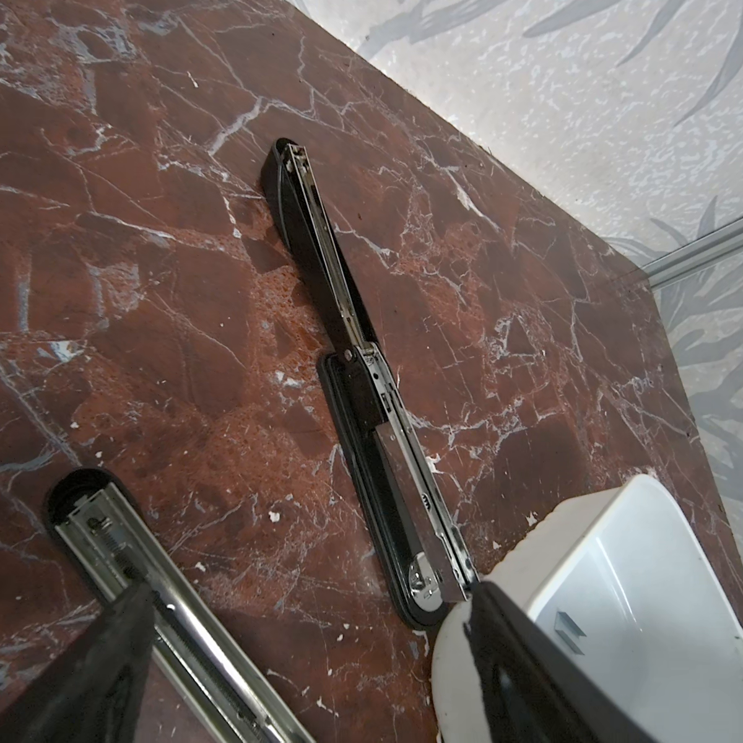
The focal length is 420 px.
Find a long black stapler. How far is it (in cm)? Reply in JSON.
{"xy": [421, 550], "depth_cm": 24.4}
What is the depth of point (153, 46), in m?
0.28
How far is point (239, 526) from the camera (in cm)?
20.4
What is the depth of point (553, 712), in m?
0.06
